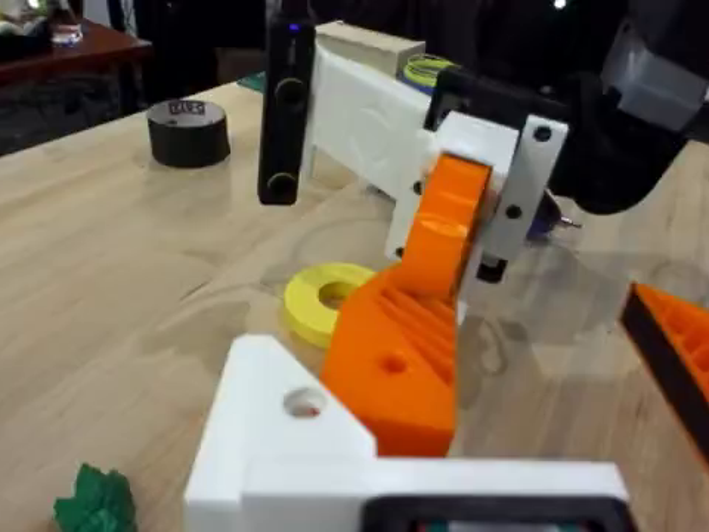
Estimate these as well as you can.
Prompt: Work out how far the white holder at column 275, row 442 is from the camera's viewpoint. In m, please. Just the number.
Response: 0.122

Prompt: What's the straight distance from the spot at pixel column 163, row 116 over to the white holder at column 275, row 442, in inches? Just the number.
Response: 22.3

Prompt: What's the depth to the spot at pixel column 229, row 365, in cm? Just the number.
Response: 14.5

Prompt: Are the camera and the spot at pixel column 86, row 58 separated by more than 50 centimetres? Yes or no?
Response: yes

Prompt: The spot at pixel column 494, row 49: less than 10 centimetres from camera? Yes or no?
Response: no

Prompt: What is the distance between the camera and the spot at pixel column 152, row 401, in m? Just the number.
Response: 0.347

